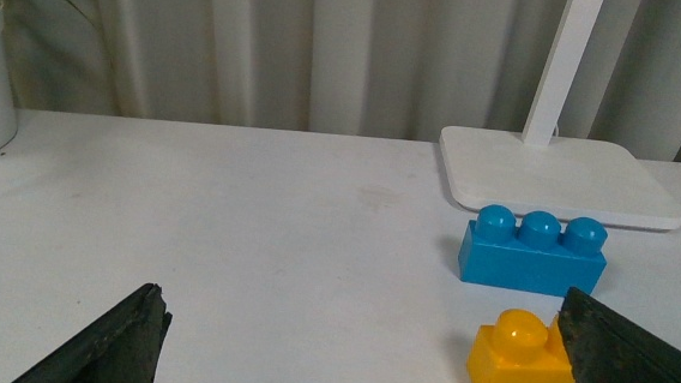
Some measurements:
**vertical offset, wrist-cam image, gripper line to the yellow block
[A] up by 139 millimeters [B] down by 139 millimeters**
[B] down by 139 millimeters

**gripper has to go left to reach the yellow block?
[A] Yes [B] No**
[B] No

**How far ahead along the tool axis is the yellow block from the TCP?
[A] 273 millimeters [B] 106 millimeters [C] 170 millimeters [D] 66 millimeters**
[B] 106 millimeters

